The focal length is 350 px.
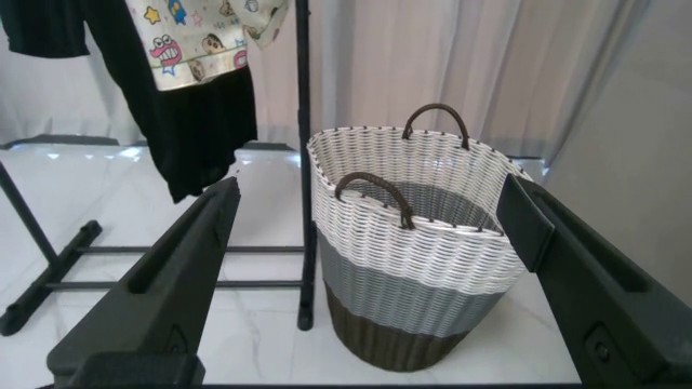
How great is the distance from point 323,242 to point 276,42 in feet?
3.415

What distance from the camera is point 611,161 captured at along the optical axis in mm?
1109

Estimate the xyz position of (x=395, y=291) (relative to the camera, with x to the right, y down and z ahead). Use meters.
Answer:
(0.095, 0.180, 0.654)

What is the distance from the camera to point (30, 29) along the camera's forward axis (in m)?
0.534

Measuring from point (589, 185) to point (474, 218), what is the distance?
0.649 m

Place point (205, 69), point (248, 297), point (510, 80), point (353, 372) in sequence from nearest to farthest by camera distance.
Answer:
1. point (205, 69)
2. point (353, 372)
3. point (248, 297)
4. point (510, 80)

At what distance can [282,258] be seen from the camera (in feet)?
3.613

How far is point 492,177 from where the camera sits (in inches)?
29.61

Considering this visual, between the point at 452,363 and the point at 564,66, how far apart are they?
1332 mm

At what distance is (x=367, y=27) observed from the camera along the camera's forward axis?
1.405 metres

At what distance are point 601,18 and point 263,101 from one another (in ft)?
4.614

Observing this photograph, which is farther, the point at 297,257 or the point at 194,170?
the point at 297,257

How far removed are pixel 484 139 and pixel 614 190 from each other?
2.013 ft

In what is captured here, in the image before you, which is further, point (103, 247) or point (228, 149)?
point (103, 247)

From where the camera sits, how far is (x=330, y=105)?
1474 mm

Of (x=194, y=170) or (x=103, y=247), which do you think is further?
(x=103, y=247)

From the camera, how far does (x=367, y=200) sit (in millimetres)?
595

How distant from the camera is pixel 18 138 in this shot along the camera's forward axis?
5.240 ft

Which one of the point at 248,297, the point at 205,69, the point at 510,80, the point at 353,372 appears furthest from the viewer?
the point at 510,80

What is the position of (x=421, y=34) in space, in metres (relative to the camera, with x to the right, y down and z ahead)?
(0.312, -0.648, 1.416)

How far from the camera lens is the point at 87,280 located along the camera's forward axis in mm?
990

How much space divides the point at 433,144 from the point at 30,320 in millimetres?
1079

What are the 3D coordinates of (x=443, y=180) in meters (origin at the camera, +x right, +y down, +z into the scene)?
(0.240, -0.032, 0.846)
